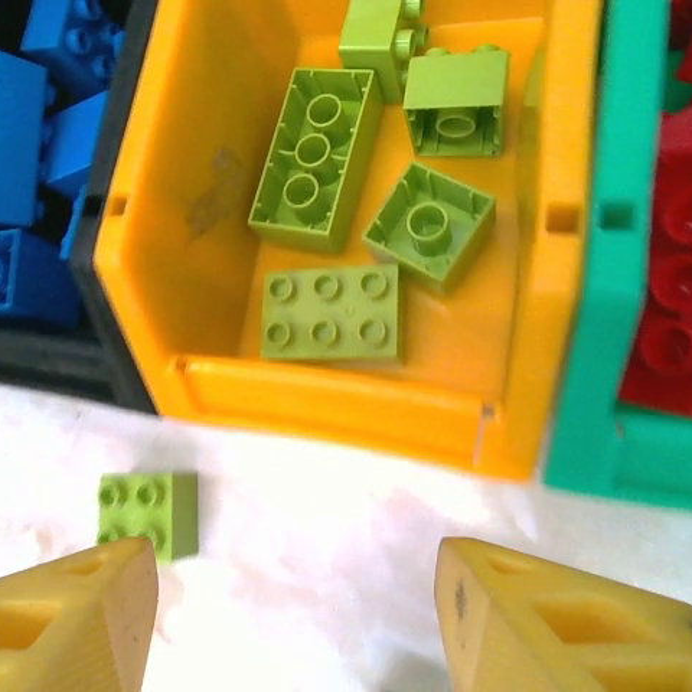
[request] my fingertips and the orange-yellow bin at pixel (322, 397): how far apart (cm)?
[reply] My estimate: 7.6 centimeters.
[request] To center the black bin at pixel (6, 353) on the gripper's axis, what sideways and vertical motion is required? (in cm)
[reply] Move the gripper 11.0 centimeters left and 2.2 centimeters down.
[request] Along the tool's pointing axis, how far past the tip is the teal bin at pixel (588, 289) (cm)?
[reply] Close to 3.9 centimeters.
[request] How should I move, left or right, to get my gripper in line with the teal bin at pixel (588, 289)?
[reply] The answer is right.
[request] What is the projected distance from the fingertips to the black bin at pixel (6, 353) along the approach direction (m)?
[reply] 0.126 meters along the approach axis.
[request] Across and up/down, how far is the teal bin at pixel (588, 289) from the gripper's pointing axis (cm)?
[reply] The sideways and vertical offset from the gripper's axis to the teal bin at pixel (588, 289) is 5.9 centimeters right and 3.4 centimeters up.
